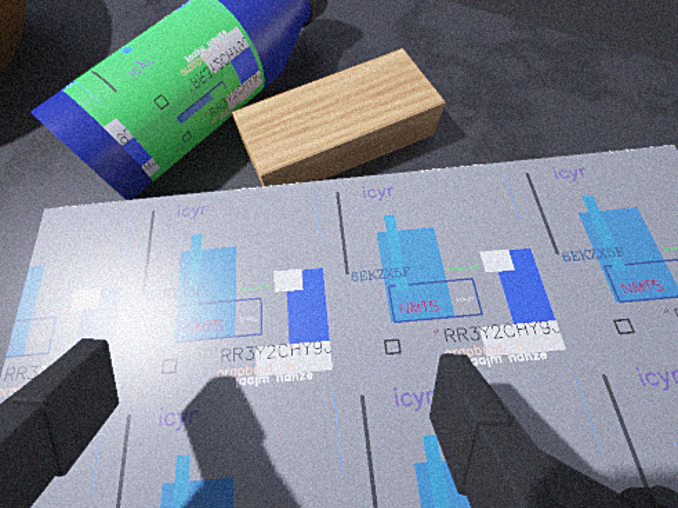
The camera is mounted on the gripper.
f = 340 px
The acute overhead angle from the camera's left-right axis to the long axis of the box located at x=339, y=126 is 25°.
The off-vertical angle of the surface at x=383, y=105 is 90°.
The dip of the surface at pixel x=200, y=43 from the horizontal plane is 32°.
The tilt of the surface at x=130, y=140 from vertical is 29°.
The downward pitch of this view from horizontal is 69°.
